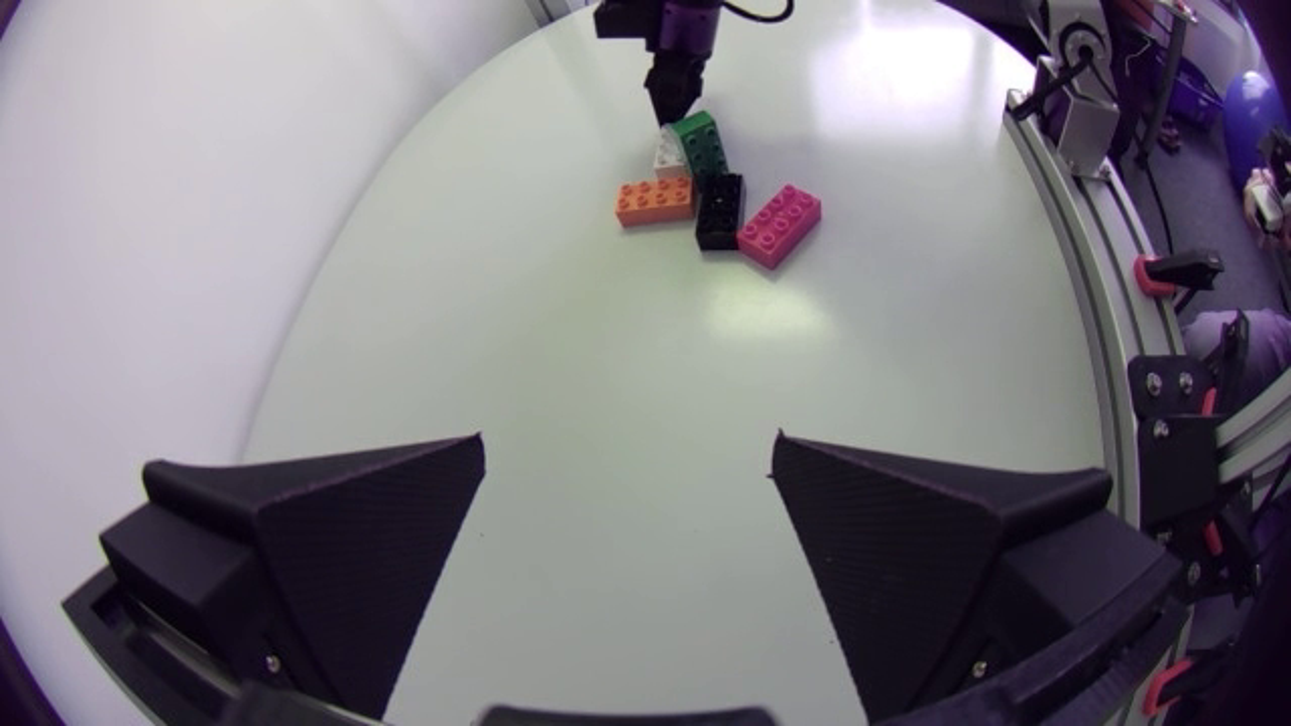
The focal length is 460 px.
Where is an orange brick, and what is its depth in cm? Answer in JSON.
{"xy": [656, 200], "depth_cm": 35.4}
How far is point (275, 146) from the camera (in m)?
0.494
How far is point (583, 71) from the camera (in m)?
0.569
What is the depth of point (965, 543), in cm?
4.4
